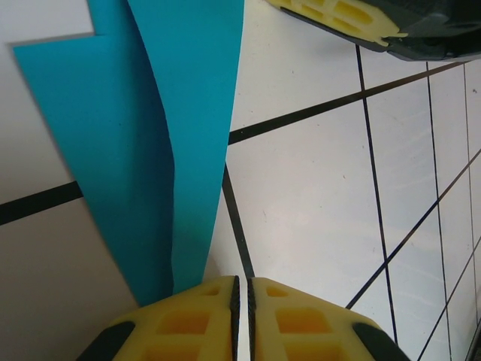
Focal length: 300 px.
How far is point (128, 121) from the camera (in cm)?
7.5
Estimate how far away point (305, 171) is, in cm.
12.4
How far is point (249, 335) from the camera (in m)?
0.106
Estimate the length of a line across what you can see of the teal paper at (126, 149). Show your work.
Real size ≈ 2.6 cm
Endpoints: (73, 174), (166, 131)
Apparent size = √((166 − 73)² + (174 − 131)²) = 102 px
